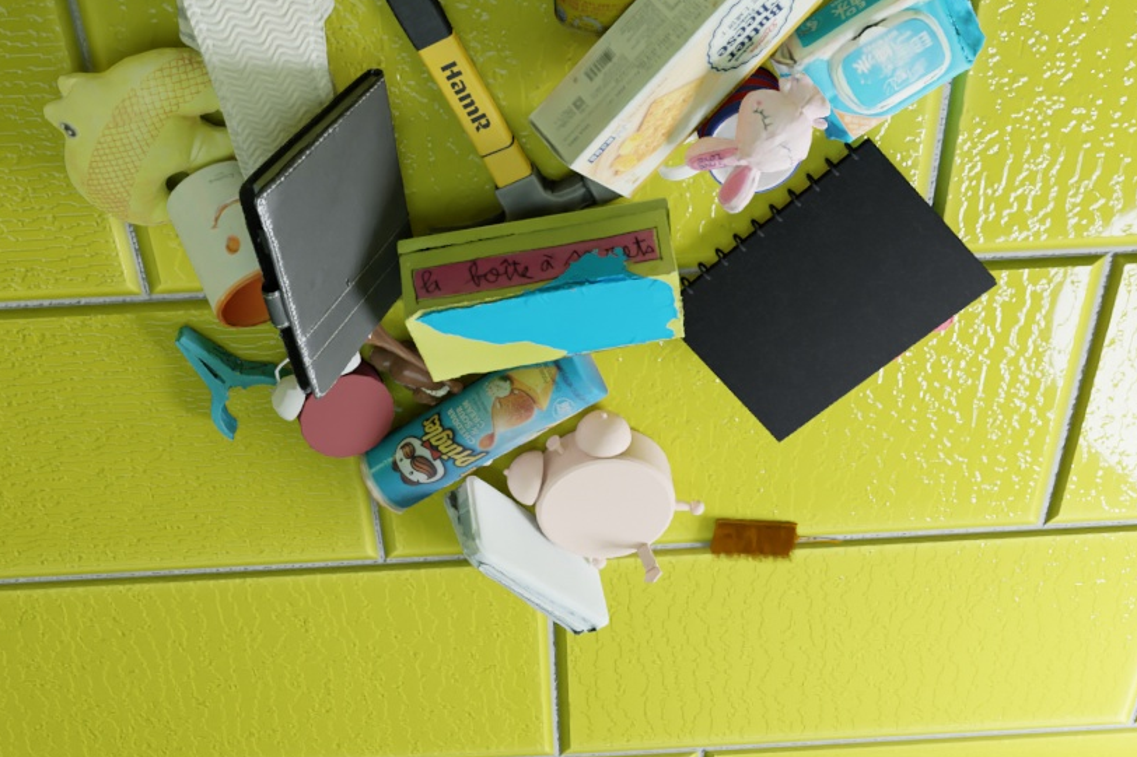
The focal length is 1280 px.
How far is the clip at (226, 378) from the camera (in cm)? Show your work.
Endpoints: (175, 340), (277, 383)
Physical span ≈ 9.9 cm
Apparent span = √((277 − 175)² + (383 − 340)²) = 111 px
Depth = focal length × physical span / apparent span = 1280 × 9.9 / 111 = 114.2 cm
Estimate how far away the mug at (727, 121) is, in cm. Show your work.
Endpoints: (663, 178), (772, 69)
Physical span ≈ 12.0 cm
Apparent span = √((772 − 663)² + (178 − 69)²) = 154 px
Depth = focal length × physical span / apparent span = 1280 × 12.0 / 154 = 99.7 cm
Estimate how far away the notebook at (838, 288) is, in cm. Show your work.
Endpoints: (718, 378), (932, 208)
Physical span ≈ 23.0 cm
Apparent span = √((932 − 718)² + (378 − 208)²) = 273 px
Depth = focal length × physical span / apparent span = 1280 × 23.0 / 273 = 107.8 cm
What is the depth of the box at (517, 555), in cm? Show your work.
Endpoints: (446, 496), (607, 624)
Physical span ≈ 19.4 cm
Apparent span = √((607 − 446)² + (624 − 496)²) = 206 px
Depth = focal length × physical span / apparent span = 1280 × 19.4 / 206 = 120.5 cm
